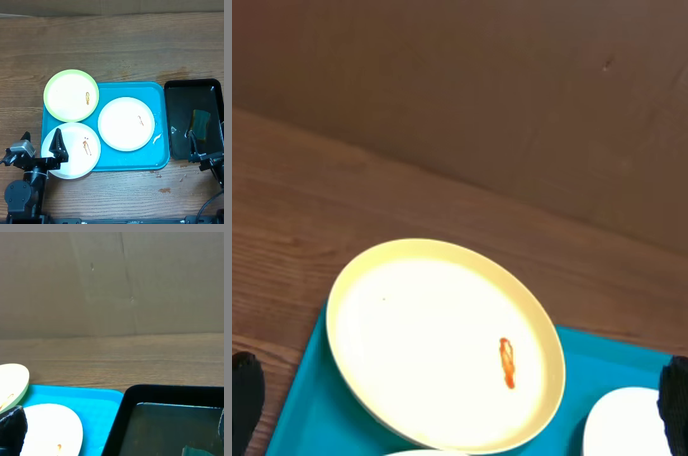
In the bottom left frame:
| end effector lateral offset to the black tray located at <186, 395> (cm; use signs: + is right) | 10.5 |
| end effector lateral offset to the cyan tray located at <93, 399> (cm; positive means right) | -5.8 |
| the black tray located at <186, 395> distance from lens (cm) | 33.2 |
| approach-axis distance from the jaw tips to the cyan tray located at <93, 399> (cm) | 24.0 |
